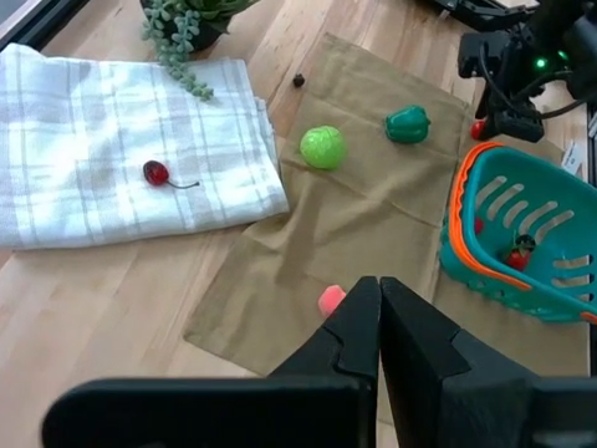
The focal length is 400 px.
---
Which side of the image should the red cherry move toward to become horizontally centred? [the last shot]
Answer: Right.
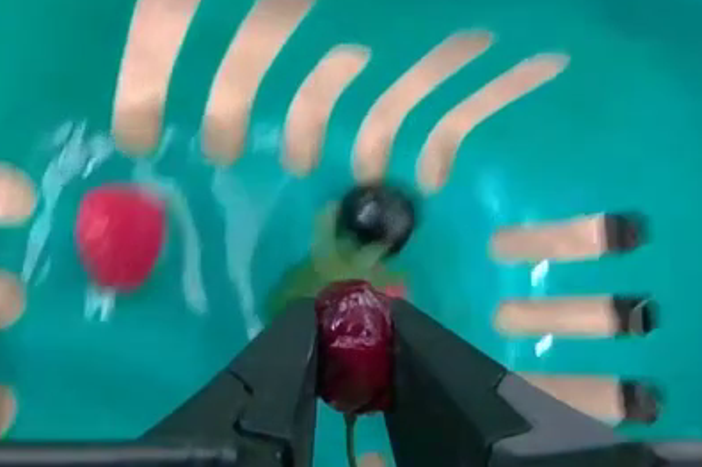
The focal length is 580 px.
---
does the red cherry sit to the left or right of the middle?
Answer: Left.
